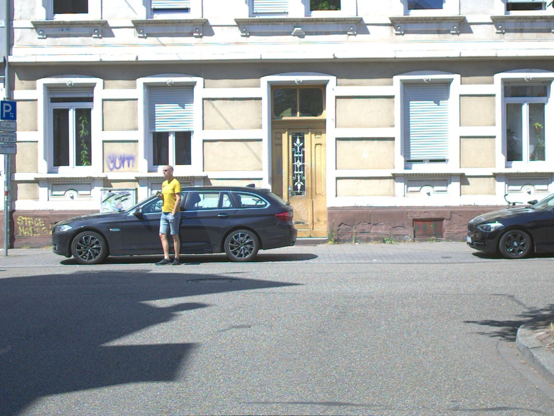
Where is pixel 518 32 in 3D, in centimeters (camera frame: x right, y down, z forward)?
(562, -406, 2767)

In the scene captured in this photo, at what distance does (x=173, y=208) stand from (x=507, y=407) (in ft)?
49.0

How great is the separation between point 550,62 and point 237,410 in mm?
21243

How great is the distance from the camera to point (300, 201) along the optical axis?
92.1 feet

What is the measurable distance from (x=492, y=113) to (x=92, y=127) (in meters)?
9.41

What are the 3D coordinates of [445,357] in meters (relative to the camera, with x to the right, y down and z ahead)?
(1.46, 1.29, 10.35)

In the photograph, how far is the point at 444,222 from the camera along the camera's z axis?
27.7 meters

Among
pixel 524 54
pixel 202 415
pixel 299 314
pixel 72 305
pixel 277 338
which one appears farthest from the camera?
pixel 524 54

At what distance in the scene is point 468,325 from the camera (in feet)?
41.7

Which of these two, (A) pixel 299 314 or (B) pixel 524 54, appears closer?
(A) pixel 299 314

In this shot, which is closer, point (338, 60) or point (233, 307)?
point (233, 307)

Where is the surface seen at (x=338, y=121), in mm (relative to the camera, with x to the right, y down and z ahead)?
(1438, -2010, 27797)

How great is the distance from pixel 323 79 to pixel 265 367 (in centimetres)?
1843

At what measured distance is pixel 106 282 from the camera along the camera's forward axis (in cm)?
1795

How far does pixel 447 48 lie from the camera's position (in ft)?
90.8

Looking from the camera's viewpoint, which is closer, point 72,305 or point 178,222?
point 72,305

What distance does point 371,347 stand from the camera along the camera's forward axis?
10.9 meters

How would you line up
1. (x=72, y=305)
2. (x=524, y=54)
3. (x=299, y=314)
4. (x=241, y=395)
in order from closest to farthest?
(x=241, y=395)
(x=299, y=314)
(x=72, y=305)
(x=524, y=54)

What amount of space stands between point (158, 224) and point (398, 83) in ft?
25.2

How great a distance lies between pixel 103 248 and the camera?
23.1 meters

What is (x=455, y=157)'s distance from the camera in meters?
27.9

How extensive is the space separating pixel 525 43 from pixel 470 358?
18505 millimetres

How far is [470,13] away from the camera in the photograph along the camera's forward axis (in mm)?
27631
